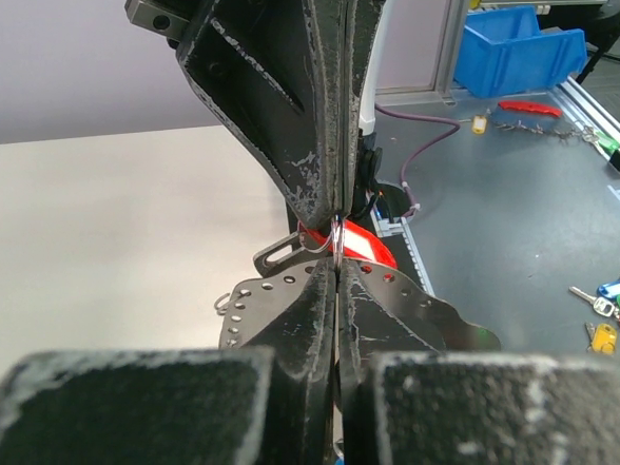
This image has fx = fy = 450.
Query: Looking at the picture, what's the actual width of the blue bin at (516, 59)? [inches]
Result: About 9.6 inches.
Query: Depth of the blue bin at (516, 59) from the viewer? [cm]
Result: 82.6 centimeters.
